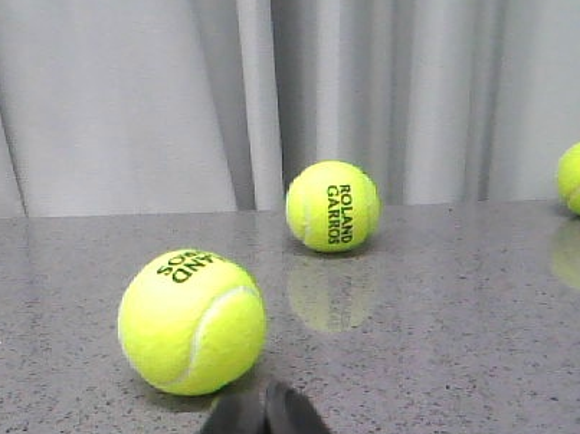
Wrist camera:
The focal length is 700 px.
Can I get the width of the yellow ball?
68 mm
